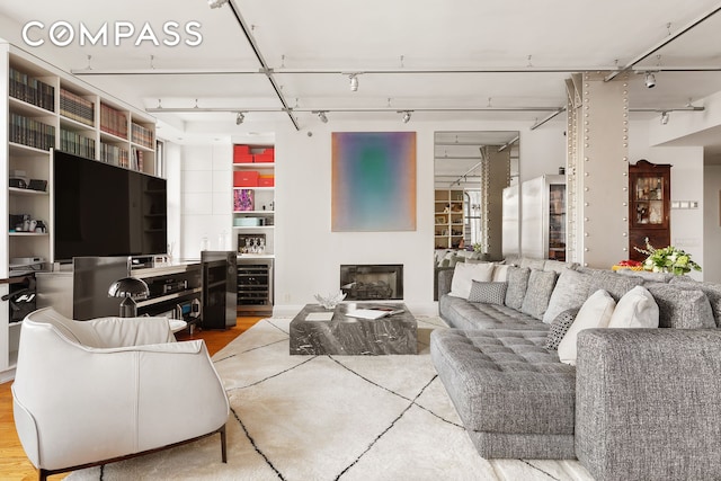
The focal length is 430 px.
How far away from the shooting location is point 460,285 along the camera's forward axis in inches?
203

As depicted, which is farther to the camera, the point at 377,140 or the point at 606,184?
the point at 377,140

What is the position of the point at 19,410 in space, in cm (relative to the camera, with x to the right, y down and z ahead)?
(-139, 69, 176)

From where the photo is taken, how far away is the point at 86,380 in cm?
174

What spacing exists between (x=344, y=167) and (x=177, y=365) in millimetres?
4707

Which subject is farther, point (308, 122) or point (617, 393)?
point (308, 122)

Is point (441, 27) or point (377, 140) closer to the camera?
point (441, 27)

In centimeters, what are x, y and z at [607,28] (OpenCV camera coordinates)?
(209, -179, 366)

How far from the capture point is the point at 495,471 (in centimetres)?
194

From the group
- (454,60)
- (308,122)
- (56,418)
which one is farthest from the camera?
(308,122)

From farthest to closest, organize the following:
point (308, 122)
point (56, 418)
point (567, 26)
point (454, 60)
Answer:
1. point (308, 122)
2. point (454, 60)
3. point (567, 26)
4. point (56, 418)

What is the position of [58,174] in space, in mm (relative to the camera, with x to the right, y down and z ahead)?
(-2441, -536, 3500)

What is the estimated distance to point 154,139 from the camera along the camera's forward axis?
17.7ft

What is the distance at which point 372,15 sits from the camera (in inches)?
134

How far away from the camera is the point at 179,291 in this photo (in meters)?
4.84

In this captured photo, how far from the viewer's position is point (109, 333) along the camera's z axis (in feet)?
7.67

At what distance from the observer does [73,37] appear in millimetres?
3701

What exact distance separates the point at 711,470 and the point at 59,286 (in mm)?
4364

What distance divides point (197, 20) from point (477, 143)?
14.2 feet

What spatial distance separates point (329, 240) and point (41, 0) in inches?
159

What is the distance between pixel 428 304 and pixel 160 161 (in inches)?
179

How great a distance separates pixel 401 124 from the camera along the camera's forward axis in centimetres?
626

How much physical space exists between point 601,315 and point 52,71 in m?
4.58
